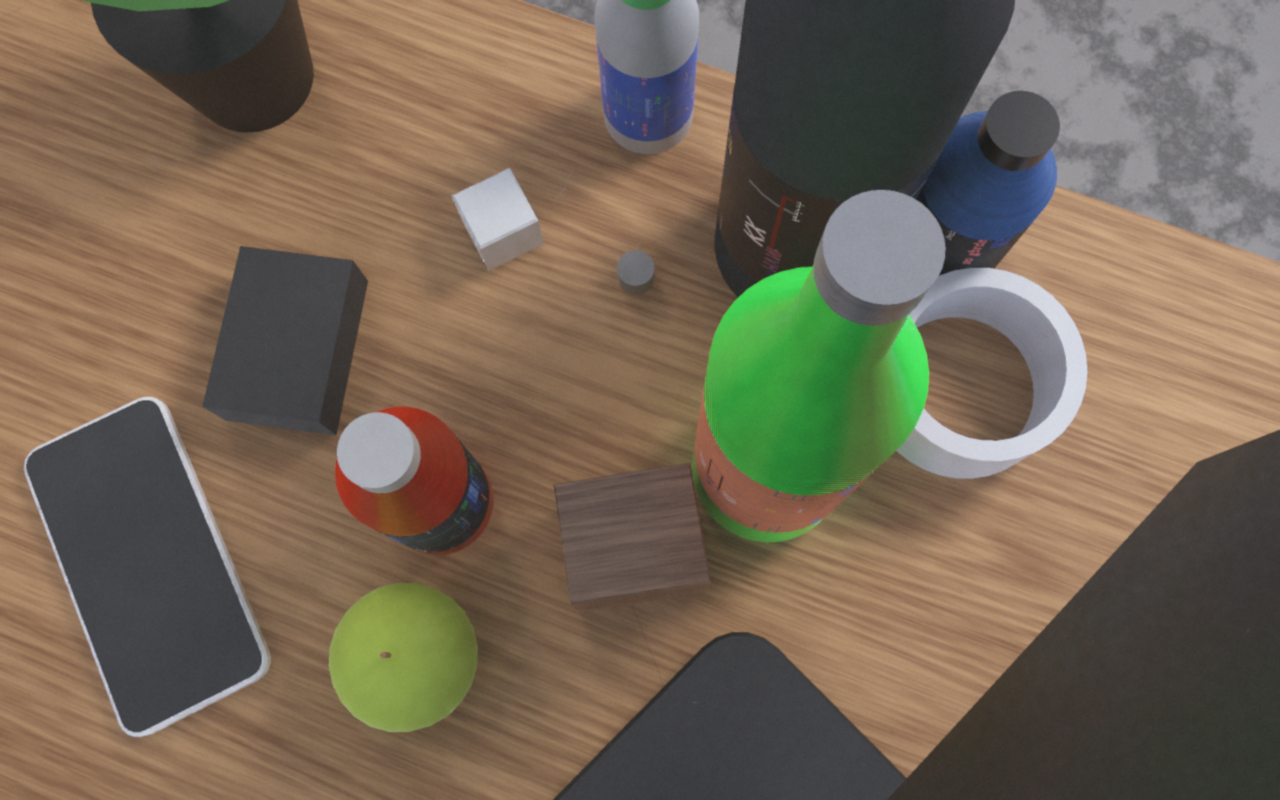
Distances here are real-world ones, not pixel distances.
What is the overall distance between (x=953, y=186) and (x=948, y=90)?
0.435ft

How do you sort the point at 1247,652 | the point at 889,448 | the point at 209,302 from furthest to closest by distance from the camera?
1. the point at 209,302
2. the point at 889,448
3. the point at 1247,652

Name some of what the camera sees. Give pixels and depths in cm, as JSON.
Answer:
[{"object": "bottle", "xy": [413, 480], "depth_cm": 45.0}]

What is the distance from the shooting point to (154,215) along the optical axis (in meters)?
0.604

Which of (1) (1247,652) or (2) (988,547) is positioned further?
(2) (988,547)

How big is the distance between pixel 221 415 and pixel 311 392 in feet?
0.176

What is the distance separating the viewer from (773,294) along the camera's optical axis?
0.361 m

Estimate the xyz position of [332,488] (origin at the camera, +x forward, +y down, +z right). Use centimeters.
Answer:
(56.7, 4.5, -15.6)

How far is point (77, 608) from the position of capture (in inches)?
21.52

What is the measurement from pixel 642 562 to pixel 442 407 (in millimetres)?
150

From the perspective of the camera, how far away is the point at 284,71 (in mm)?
573

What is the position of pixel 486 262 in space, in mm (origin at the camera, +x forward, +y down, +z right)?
(581, -72, -80)

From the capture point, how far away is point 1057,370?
0.539 m

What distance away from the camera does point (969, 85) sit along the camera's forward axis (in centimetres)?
37.1

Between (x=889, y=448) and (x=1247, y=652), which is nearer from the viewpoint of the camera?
(x=1247, y=652)

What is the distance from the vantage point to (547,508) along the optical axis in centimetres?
56.3

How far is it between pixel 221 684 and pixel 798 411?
34.0 cm

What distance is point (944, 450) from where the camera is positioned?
0.520 meters
